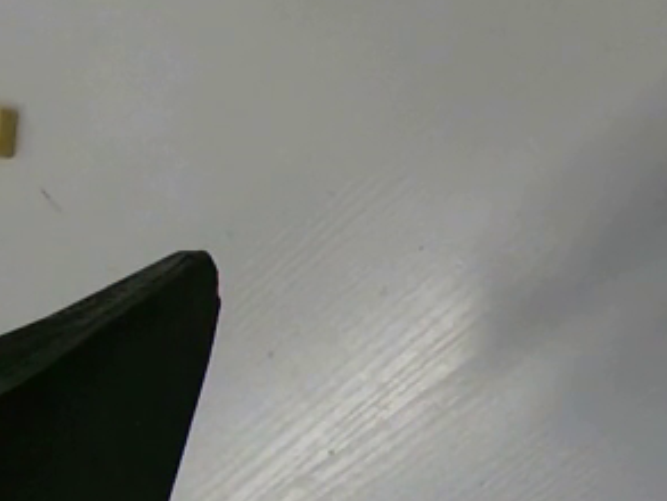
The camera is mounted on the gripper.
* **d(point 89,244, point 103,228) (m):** 0.009
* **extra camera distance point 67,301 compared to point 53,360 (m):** 0.315
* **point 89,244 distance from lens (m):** 0.418
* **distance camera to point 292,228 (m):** 0.394
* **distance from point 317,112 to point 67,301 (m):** 0.139
